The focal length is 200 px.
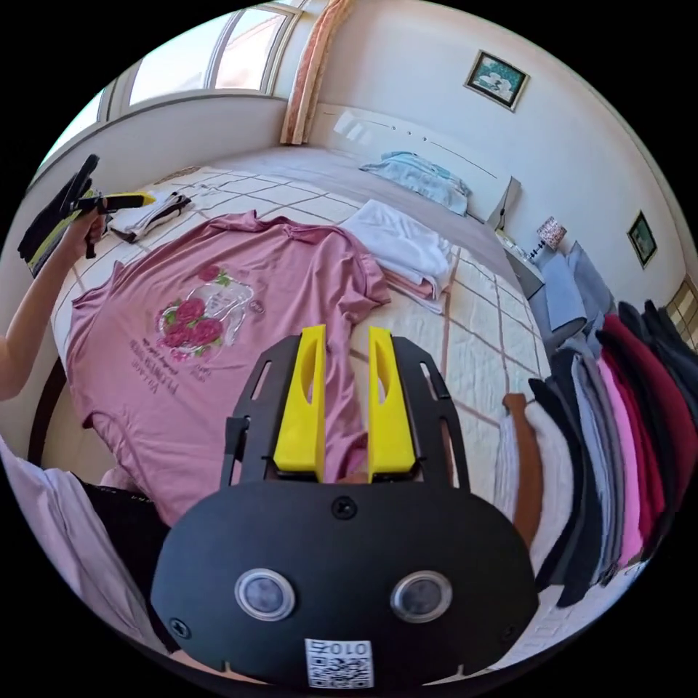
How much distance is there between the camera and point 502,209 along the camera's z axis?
5.049 feet

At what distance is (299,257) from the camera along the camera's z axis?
20.13 inches

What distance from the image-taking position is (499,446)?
392mm

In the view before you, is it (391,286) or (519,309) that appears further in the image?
(519,309)

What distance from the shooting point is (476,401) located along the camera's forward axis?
434 mm

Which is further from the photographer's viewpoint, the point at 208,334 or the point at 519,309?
the point at 519,309

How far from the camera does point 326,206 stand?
0.738 meters

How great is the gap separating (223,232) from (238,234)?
0.056m

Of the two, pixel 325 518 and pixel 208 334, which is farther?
pixel 208 334

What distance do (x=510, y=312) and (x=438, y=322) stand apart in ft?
1.663

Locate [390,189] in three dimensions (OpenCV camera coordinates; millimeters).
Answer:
(299, -1240, 1190)

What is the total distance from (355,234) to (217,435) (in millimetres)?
567

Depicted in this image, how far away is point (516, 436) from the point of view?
348 millimetres

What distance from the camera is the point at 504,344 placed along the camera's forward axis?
583 mm

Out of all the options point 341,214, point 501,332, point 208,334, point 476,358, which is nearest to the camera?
point 208,334

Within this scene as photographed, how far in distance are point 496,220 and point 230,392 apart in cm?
283.5

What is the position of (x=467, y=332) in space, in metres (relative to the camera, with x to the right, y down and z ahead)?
(0.350, -0.074, 0.546)

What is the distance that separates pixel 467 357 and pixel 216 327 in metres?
0.599

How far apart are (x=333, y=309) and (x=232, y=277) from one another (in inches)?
10.25

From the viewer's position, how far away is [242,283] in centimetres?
41.6

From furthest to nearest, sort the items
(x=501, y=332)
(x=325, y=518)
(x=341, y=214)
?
1. (x=341, y=214)
2. (x=501, y=332)
3. (x=325, y=518)

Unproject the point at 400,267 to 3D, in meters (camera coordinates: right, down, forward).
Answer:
(0.135, -0.238, 0.503)

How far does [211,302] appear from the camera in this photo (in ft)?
1.208
